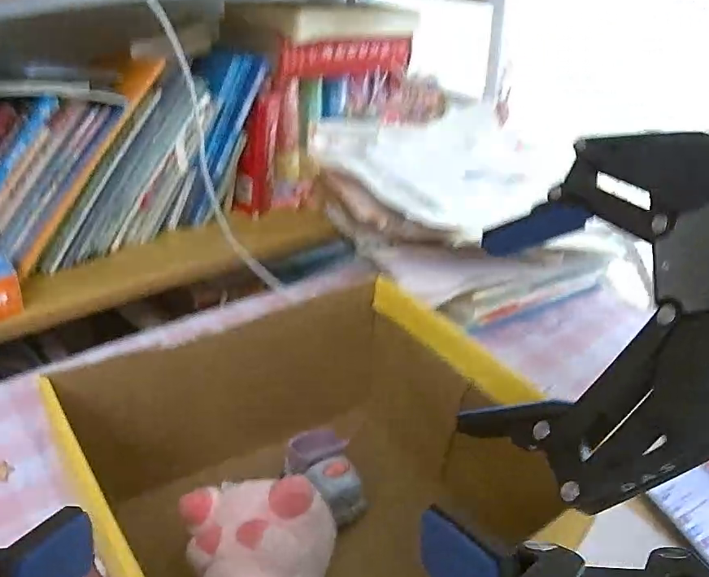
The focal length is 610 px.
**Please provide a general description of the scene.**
An open box containing a plush toy and a small greyish item rests on a checked surface, with parts of a black mechanical gripper visible around it. Behind the box, a shelf holds a row of books beside a stack of papers. A pale cable hangs down in front of the shelf, and bright light enters from the upper right.

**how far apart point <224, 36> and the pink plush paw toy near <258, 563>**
62.4 cm

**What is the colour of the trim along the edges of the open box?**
The trim along the edges of the box is yellow.

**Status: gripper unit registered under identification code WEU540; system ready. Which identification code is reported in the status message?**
The reported identification code is WEU540.

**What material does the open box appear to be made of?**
The open box appears to be made of cardboard.

